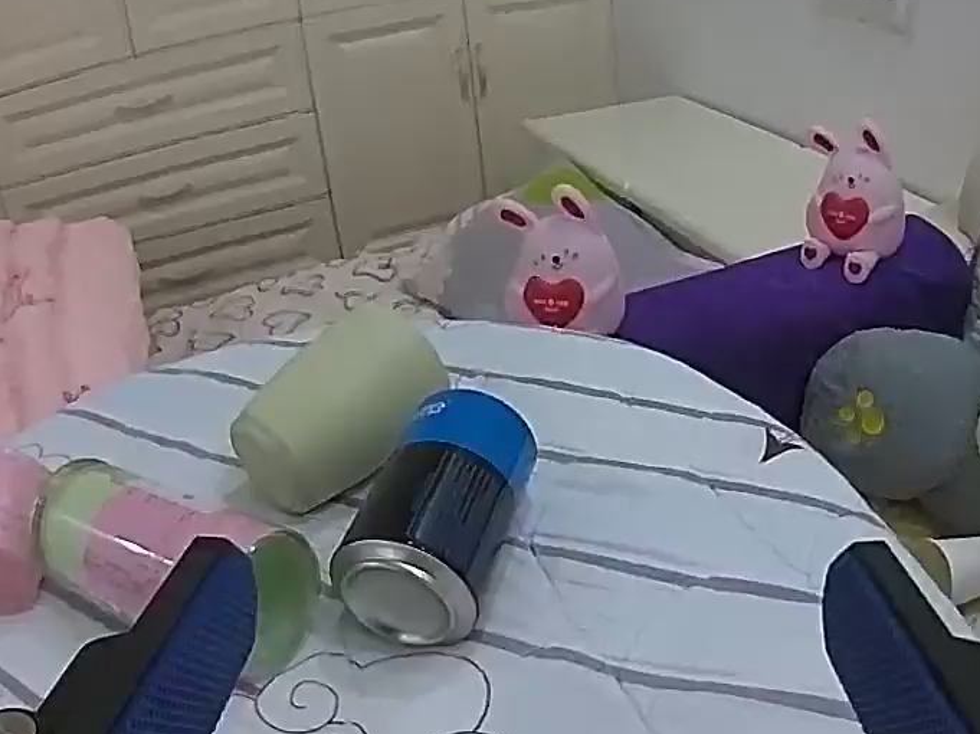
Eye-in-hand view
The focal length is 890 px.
Which one is closer to the lens, the pale green roll at [323, 425] or the blue can, in this image?
blue can
I need the width of the blue can. Use cm. Number only.
6.1
